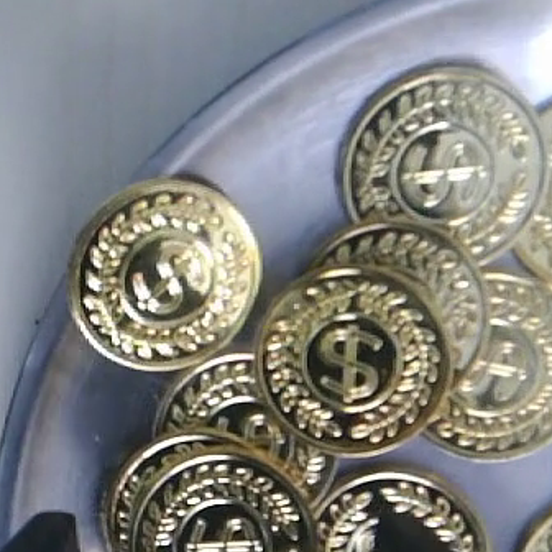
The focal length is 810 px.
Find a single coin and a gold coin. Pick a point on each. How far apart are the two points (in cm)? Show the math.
Single coin: pixel (168, 276), depth ≈ 14.1 cm
Gold coin: pixel (227, 541), depth ≈ 14.7 cm
Difference in the image plane ≈ 4.9 cm
Depth difference = 14.7 − 14.1 = 0.6 cm
Total distance = √(difference in the image plane² + depth difference²) = √(4.9² + 0.6²) = 4.9 cm
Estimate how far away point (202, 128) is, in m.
0.137
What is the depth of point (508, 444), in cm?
14.6
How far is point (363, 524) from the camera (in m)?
0.149
